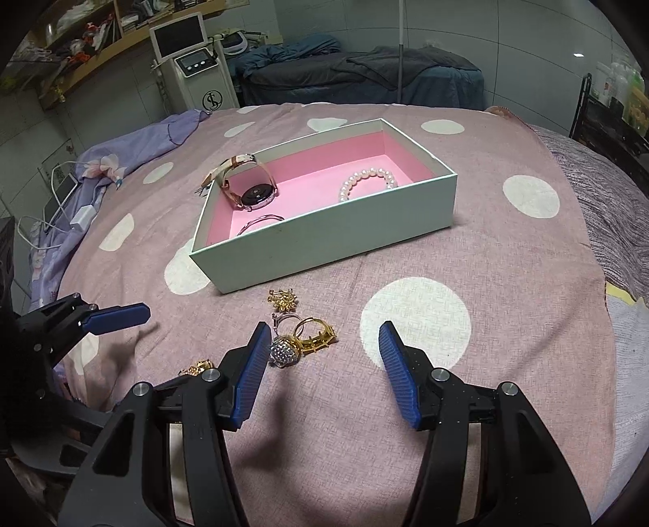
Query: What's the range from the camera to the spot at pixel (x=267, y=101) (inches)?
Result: 53.4in or so.
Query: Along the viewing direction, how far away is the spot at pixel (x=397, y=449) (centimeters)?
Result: I'd estimate 9.5cm.
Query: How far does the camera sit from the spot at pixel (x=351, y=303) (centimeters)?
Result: Somewhere near 16.2cm.
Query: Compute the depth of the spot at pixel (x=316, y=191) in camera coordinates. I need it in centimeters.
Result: 25.8cm or so.
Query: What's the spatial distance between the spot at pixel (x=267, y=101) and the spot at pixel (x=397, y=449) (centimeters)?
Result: Roughly 174.4cm in a straight line.
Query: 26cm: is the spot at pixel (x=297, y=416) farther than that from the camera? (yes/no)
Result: no
